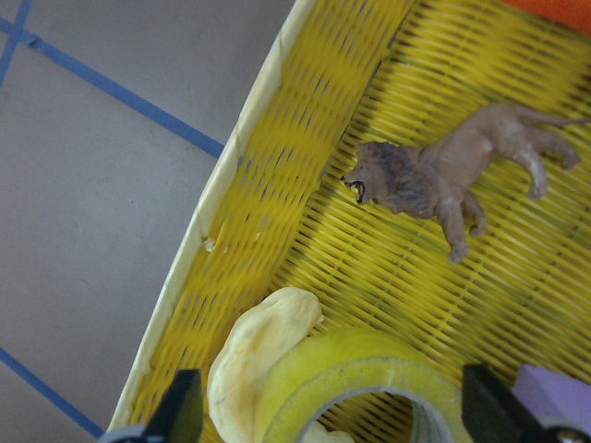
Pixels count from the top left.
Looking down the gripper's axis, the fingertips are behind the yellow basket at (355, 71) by 0.086 m.
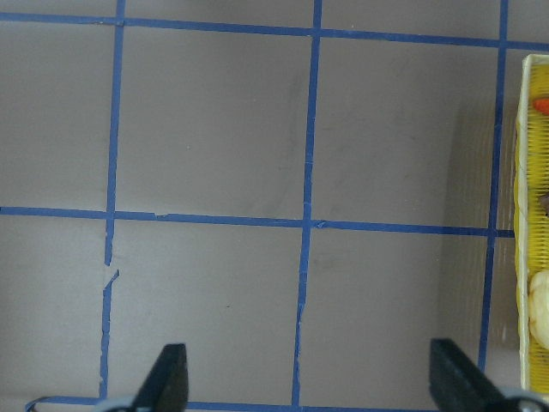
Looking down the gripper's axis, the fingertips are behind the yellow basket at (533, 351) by 0.305 m.
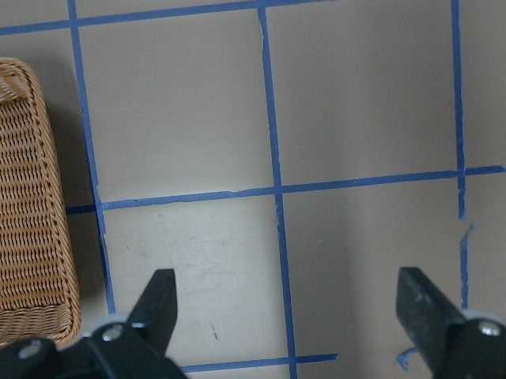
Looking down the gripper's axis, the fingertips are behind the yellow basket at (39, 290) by 0.285 m.
